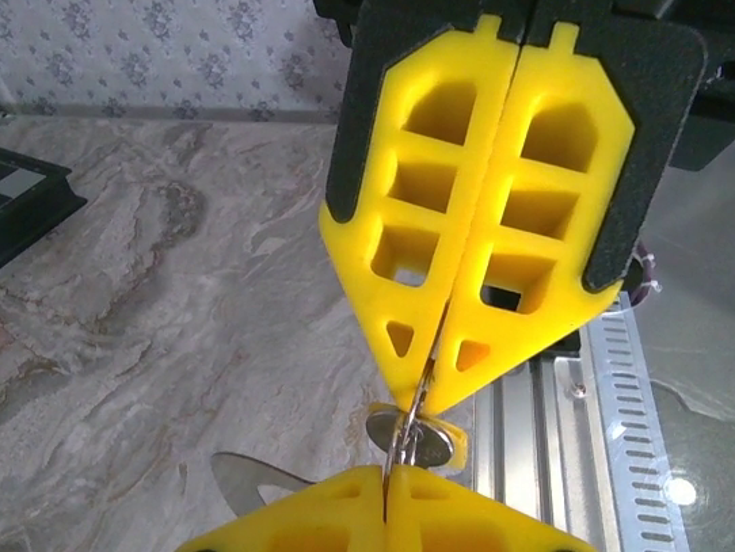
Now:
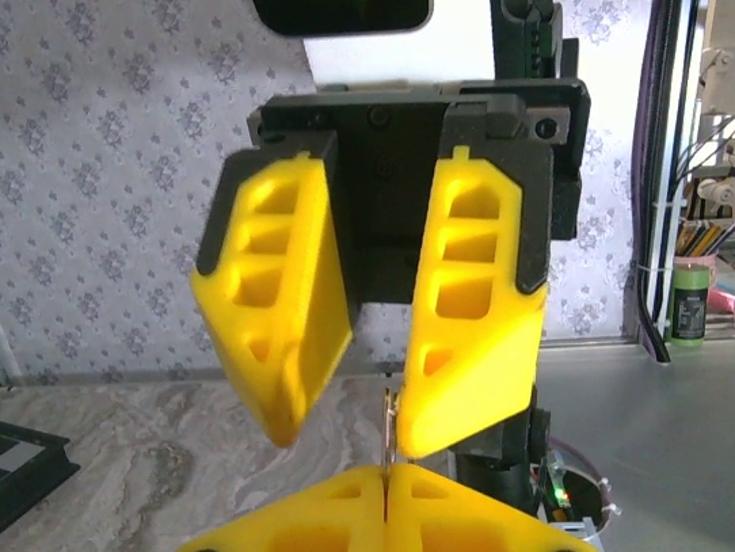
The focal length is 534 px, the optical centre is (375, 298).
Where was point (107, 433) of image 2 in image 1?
[113, 168]
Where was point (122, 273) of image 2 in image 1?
out of view
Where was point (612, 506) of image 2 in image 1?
[653, 282]
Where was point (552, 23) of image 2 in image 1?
moved
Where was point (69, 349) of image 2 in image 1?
[62, 74]
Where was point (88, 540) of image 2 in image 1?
[102, 271]
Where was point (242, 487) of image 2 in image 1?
[258, 232]
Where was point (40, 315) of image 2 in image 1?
[21, 28]
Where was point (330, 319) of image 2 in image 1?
moved
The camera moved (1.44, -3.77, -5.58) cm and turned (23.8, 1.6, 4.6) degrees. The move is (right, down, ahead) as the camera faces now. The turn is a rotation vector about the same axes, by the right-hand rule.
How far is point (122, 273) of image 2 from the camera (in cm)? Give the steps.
Match in image 1: out of view, so can't triangulate
Depth by eye ≈ 80.9 cm
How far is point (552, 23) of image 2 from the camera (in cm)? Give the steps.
Match in image 1: it moved, so can't triangulate
Depth by eye ≈ 25.0 cm
